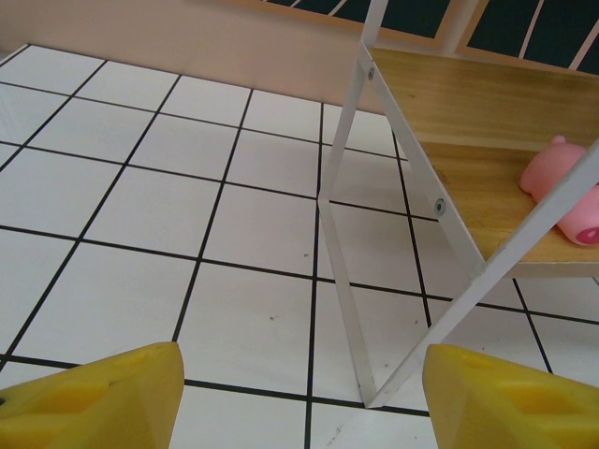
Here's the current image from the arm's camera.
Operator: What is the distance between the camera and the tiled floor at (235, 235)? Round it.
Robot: Approx. 13 inches.
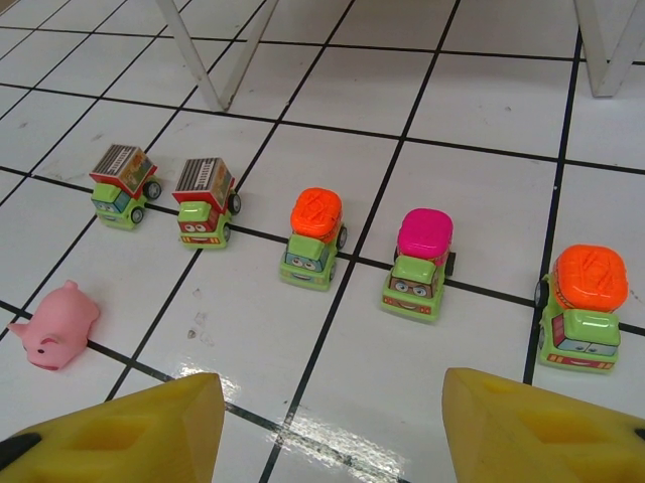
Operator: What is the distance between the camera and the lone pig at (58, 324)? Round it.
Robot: Approx. 9 inches.
